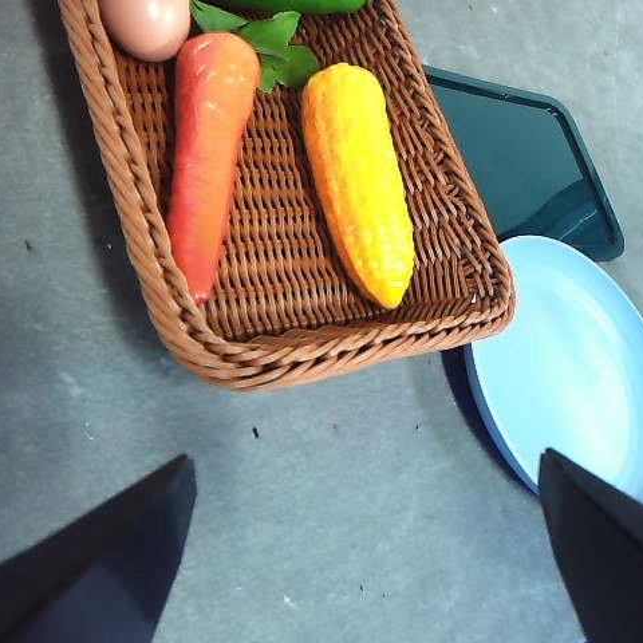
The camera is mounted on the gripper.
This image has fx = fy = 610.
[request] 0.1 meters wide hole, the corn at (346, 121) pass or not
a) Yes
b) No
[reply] a
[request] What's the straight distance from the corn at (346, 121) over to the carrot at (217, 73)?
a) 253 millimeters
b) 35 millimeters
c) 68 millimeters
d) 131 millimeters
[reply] c
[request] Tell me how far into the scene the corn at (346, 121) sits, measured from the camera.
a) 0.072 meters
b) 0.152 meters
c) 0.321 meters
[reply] c
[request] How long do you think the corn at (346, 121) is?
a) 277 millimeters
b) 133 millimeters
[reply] b
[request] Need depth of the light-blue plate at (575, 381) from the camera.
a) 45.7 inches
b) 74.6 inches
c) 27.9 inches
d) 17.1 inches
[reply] d
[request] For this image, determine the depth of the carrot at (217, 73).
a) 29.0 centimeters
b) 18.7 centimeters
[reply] a
